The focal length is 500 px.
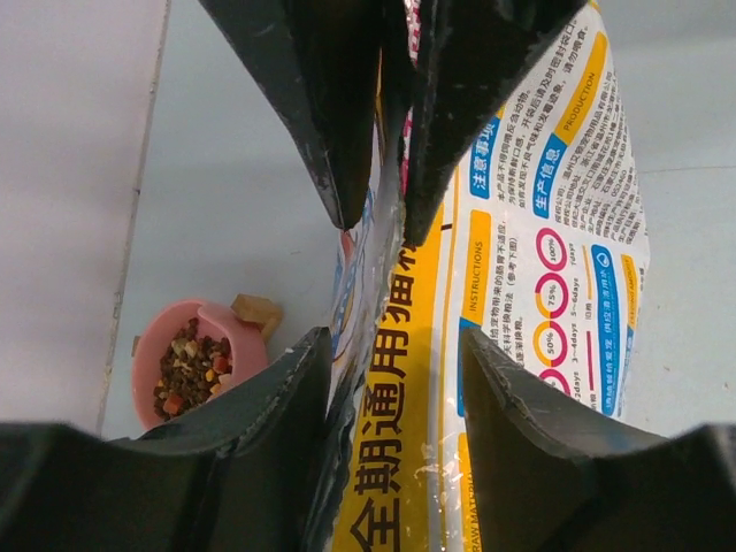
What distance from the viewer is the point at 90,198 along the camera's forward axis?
1.905ft

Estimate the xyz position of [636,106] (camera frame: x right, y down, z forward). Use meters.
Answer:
(0.196, -0.124, 0.346)

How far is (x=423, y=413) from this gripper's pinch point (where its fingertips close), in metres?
0.029

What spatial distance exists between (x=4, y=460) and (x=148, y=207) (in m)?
0.615

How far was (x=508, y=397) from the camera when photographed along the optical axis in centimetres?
8.9

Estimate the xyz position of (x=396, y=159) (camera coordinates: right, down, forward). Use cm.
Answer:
(0.6, -2.6, 11.0)

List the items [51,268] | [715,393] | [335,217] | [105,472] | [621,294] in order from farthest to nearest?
[51,268] > [715,393] > [621,294] > [335,217] > [105,472]

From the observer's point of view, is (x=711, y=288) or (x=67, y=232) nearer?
(x=711, y=288)

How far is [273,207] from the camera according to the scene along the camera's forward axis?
499 millimetres

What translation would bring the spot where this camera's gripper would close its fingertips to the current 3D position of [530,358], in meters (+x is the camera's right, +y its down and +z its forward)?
(0.053, 0.012, 0.035)

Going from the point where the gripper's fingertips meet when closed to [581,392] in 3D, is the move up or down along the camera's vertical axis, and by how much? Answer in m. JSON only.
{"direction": "down", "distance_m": 0.027}

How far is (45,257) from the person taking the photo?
21.18 inches

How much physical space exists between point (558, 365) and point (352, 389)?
0.101 m

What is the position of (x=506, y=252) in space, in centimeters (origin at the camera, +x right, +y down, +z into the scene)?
(5.3, -0.9, 18.4)

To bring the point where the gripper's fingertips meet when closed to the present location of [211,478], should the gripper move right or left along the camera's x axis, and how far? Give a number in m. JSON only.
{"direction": "left", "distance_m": 0.024}

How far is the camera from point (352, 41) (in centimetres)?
8.8

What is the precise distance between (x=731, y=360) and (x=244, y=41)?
1.109 ft

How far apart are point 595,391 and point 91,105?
614 mm

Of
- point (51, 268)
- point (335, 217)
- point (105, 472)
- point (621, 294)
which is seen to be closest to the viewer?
point (105, 472)

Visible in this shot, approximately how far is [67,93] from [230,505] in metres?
0.636

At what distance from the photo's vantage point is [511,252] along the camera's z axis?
18.5cm

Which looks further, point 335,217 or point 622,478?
point 335,217

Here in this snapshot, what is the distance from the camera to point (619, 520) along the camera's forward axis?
0.043 metres

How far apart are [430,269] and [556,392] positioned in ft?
0.269

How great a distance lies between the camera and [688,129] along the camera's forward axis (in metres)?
0.326

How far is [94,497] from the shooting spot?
3.7cm

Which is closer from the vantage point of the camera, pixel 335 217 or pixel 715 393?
pixel 335 217
